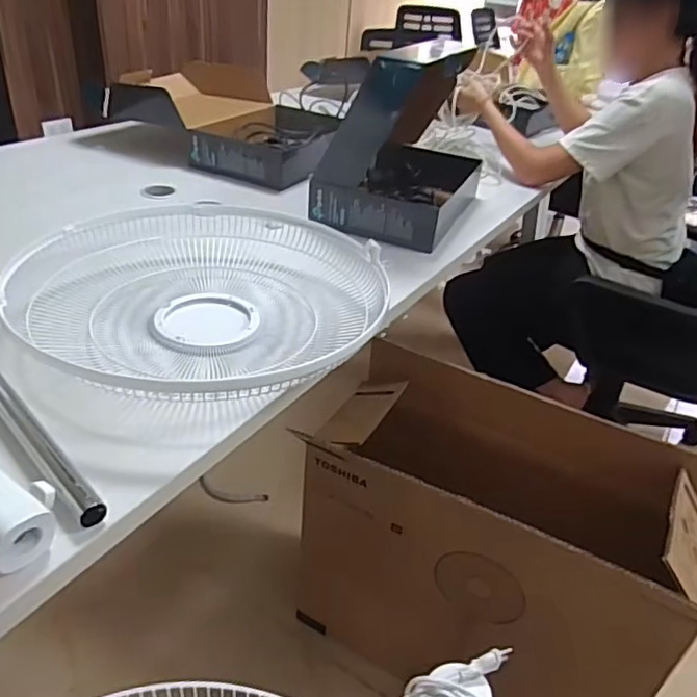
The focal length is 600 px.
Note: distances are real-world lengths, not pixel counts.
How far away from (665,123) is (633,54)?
17.8 cm

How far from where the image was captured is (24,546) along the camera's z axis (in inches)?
18.16

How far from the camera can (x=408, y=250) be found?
101.0cm

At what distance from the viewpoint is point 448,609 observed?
0.967 m

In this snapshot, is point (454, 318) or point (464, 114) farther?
point (454, 318)

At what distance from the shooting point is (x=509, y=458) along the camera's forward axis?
104.5cm

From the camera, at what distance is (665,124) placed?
117.5 cm

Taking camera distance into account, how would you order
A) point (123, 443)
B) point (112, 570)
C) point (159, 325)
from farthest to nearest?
point (112, 570) → point (159, 325) → point (123, 443)

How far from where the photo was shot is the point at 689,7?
114.6 cm

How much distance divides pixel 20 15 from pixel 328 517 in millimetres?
1806

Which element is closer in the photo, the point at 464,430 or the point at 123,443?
the point at 123,443

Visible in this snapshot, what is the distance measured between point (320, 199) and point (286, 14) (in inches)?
73.69

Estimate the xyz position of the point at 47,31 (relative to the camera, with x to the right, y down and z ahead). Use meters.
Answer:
(-0.957, -1.007, 1.916)

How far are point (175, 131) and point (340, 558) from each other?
3.095 ft

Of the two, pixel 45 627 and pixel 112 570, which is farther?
pixel 112 570

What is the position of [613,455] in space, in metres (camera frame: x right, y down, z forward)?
(0.421, 0.170, 0.959)

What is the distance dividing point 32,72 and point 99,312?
1.625m

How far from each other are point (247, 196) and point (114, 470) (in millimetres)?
711

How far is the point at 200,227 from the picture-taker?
105.0 centimetres

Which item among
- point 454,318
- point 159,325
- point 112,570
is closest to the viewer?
point 159,325

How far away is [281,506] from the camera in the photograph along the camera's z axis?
1.468 meters

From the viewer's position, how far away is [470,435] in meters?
1.059

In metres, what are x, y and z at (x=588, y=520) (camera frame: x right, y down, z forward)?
(0.394, 0.283, 0.992)
